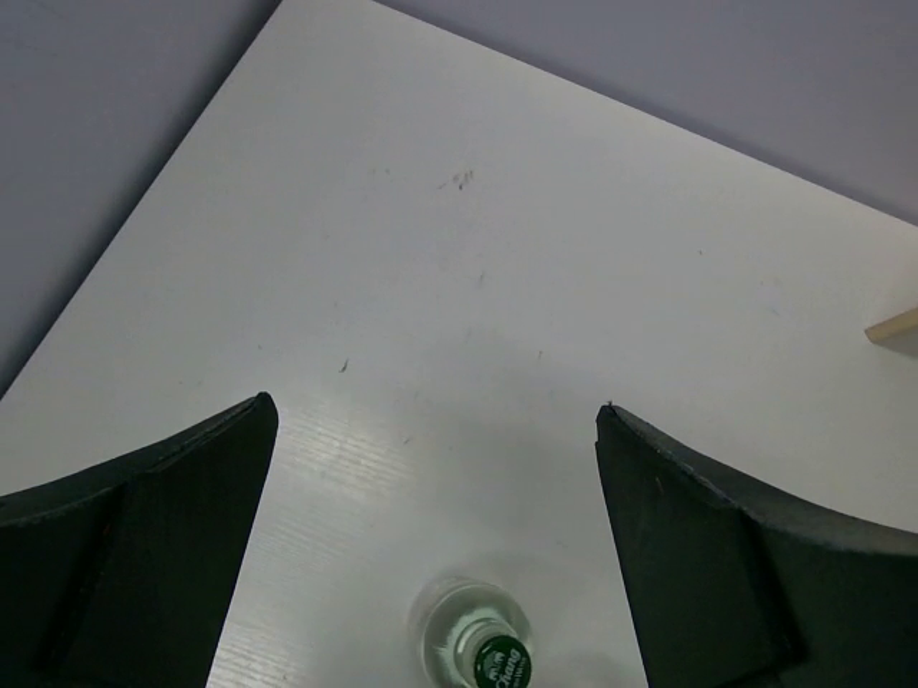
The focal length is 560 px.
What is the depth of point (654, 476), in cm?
10.6
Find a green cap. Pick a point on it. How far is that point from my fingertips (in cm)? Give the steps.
Where the fingertips would meet: at (434, 414), depth ≈ 14.9 cm
Green cap: at (502, 660), depth ≈ 25.2 cm
Ahead = object depth − fingertip depth = 25.2 − 14.9 = 10.3 cm
Right of the fingertips ≈ 2.7 cm
Down from the fingertips ≈ 12.4 cm
Distance = √(ahead² + right² + down²) = √(10.3² + 2.7² + 12.4²) = 16.3 cm
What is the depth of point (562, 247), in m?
0.530
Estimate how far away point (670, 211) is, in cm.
56.5
